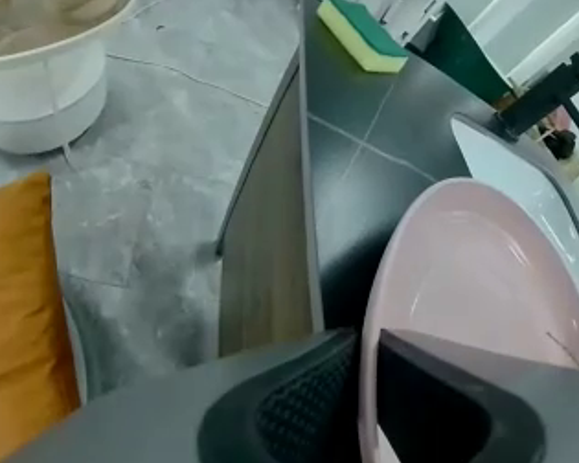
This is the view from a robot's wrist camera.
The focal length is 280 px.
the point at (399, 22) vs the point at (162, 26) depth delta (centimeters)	47.8
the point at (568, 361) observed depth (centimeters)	13.8
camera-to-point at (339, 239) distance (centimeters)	13.8
